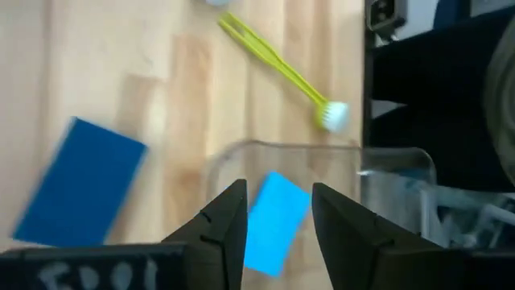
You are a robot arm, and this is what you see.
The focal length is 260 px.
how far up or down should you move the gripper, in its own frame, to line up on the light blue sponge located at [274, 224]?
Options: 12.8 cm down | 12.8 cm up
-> 12.8 cm down
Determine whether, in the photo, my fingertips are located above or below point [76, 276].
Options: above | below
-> above
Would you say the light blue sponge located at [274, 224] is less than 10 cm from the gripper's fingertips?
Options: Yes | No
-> No
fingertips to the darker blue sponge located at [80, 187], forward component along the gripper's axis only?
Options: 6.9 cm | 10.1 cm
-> 10.1 cm
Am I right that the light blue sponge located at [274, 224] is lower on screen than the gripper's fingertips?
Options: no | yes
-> yes
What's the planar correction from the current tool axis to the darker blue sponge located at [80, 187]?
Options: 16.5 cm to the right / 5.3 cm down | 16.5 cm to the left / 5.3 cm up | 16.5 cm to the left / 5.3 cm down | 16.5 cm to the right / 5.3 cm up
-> 16.5 cm to the left / 5.3 cm down
